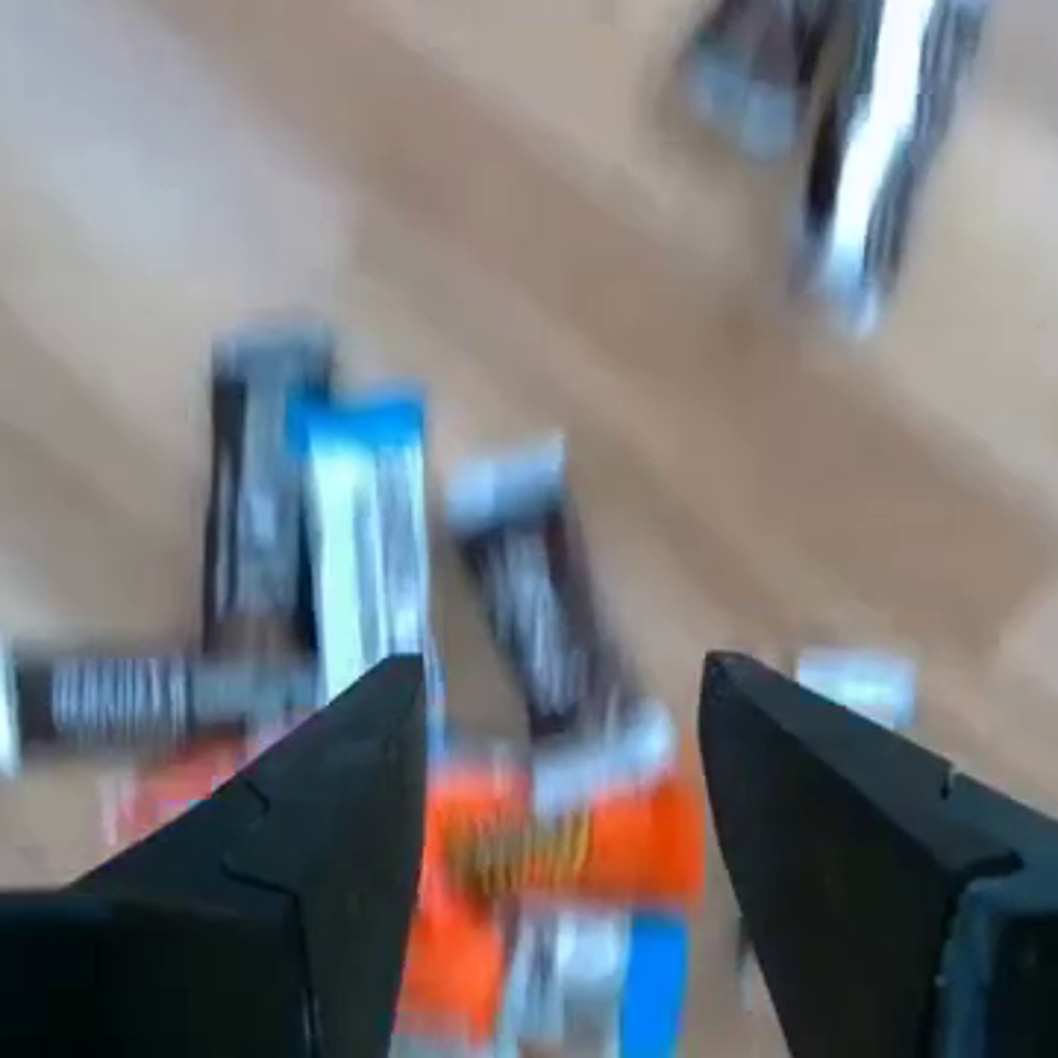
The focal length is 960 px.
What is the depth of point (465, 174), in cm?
22.0
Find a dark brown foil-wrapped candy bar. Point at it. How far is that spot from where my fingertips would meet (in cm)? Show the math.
Where the fingertips would meet: pixel (582, 691), depth ≈ 10.9 cm
Dark brown foil-wrapped candy bar: pixel (74, 700), depth ≈ 23.2 cm
Forward = object depth - fingertip depth = 23.2 - 10.9 = 12.3 cm
Right of the fingertips ≈ -11.2 cm
Down from the fingertips ≈ 2.4 cm
Straight-line distance = √(forward² + right² + down²) = √(12.3² + (-11.2)² + 2.4²) = 16.8 cm
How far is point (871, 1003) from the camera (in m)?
0.069
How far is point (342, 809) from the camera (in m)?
0.069
